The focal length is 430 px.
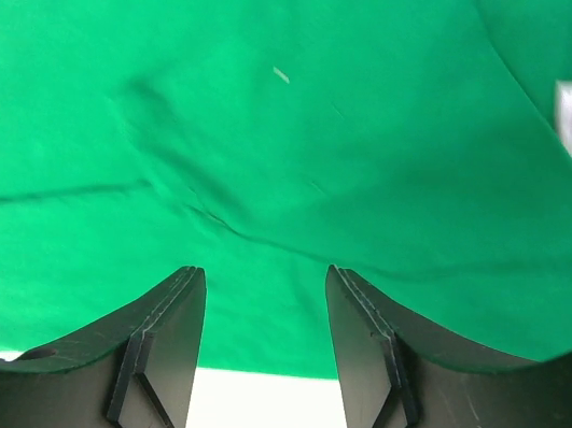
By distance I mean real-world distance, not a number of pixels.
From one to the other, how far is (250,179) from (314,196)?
0.034 metres

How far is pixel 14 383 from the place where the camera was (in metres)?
0.041

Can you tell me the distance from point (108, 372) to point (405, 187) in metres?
0.162

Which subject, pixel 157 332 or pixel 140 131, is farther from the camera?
pixel 140 131

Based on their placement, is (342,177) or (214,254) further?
(214,254)

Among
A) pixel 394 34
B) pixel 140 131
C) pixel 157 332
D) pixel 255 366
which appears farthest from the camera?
pixel 255 366

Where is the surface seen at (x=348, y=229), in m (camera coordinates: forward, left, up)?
(0.210, -0.030, -0.008)

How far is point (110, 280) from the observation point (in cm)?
26.1

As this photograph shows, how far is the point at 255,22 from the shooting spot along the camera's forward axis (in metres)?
0.195

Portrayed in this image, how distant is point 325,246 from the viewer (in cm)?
21.6

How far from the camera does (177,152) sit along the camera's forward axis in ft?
0.734

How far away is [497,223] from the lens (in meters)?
0.191

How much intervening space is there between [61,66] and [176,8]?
0.077m

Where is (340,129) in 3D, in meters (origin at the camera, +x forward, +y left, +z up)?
(0.198, -0.025, 0.039)

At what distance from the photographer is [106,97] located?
0.740ft

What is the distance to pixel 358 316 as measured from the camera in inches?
4.03

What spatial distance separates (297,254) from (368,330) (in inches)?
5.16

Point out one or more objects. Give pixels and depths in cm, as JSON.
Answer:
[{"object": "green hem", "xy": [268, 123], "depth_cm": 20.6}]
